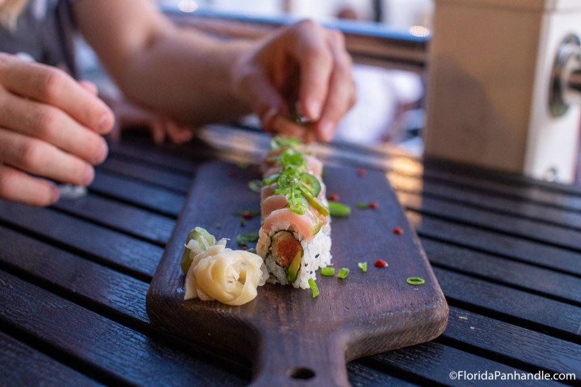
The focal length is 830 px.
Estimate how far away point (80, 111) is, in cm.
61.9
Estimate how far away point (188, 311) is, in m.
0.510
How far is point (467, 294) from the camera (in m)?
0.565
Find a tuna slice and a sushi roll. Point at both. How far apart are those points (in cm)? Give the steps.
Tuna slice: pixel (293, 222), depth ~ 53.2 cm
Sushi roll: pixel (293, 215), depth ~ 53.4 cm
Offset across the image ~ 0.5 cm
Depth offset = 53.4 - 53.2 = 0.2 cm
Distance = sqrt(offset across the image**2 + depth offset**2) = sqrt(0.5**2 + 0.2**2) = 0.5 cm
